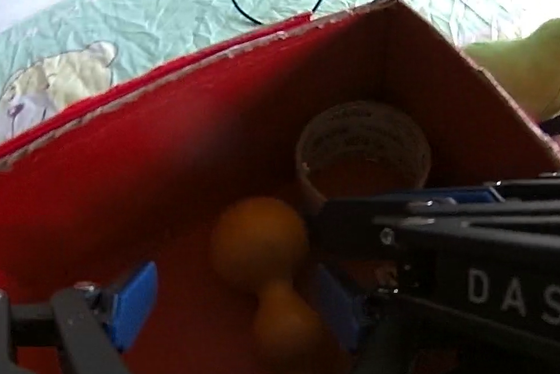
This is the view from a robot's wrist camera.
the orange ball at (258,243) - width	52 millimeters.
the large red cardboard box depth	239 millimeters.
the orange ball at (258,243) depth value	228 millimeters.
